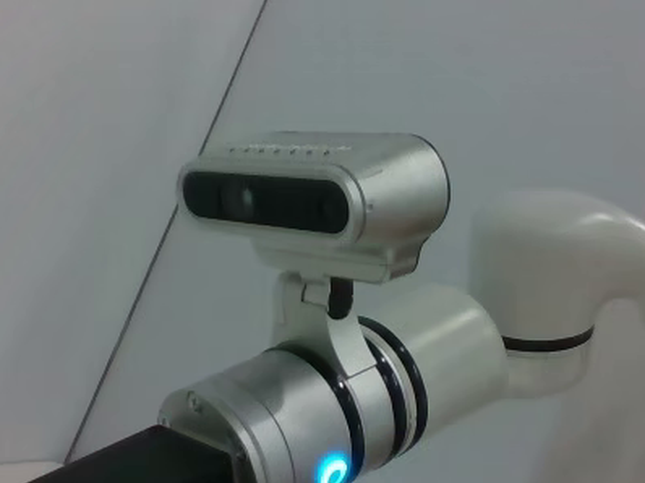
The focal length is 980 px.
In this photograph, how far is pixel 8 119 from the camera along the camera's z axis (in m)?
0.670

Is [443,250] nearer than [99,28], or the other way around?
[99,28]

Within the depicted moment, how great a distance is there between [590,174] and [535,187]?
1.86 inches

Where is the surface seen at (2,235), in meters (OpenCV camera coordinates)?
(-0.231, -0.004, 0.710)

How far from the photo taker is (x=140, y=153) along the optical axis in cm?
84.7

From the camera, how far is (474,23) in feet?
3.013

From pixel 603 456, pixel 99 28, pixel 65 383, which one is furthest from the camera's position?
pixel 603 456

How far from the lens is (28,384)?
81.4cm

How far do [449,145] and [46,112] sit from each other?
369 mm

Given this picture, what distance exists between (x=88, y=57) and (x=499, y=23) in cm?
38.3

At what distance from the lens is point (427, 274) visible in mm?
886

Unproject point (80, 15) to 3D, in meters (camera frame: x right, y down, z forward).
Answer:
(-0.170, -0.158, 0.702)

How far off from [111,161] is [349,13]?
0.927ft

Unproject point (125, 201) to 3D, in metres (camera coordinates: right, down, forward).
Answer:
(-0.170, -0.034, 0.853)

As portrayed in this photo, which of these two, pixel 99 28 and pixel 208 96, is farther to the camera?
pixel 208 96

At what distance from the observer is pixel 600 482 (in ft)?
5.979

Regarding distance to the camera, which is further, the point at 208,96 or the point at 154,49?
the point at 208,96

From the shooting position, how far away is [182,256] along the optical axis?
36.89 inches

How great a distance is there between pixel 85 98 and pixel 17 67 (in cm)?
8.9

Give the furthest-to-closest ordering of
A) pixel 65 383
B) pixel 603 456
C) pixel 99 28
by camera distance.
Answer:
1. pixel 603 456
2. pixel 65 383
3. pixel 99 28

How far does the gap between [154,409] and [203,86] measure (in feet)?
0.993

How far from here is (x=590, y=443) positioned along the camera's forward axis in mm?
1838

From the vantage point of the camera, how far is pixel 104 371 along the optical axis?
93.0 cm
